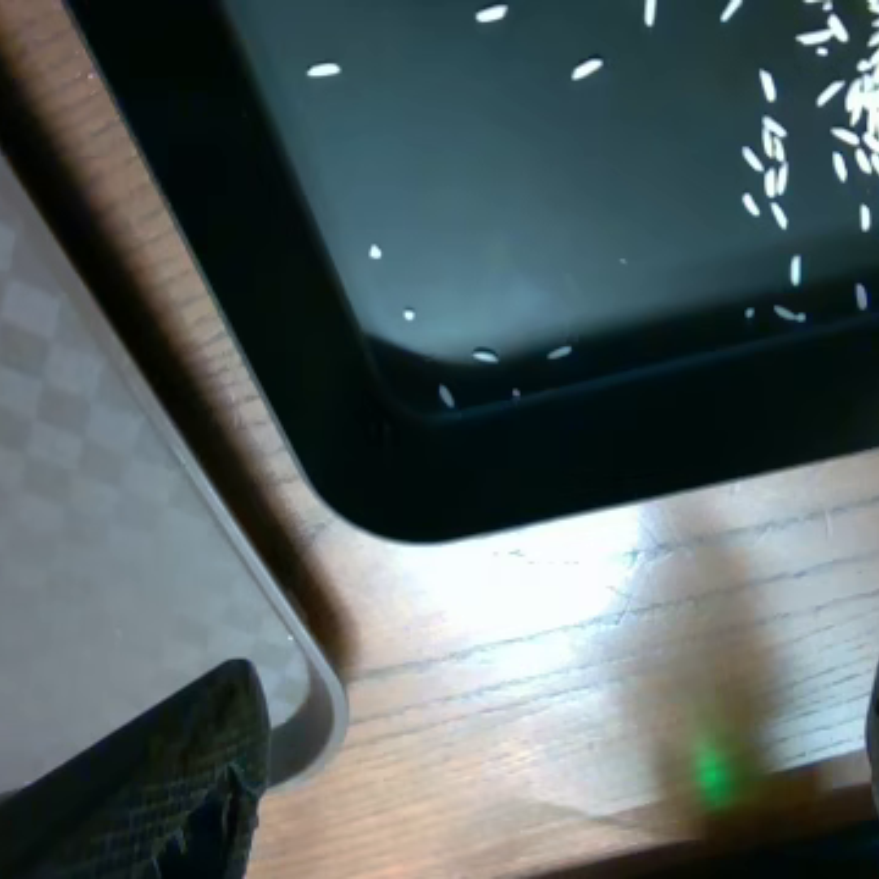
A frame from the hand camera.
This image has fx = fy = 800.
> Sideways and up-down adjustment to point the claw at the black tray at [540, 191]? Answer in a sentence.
I'd say 0 inches left and 2 inches up.
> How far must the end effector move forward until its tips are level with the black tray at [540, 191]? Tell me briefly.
4 inches ahead.
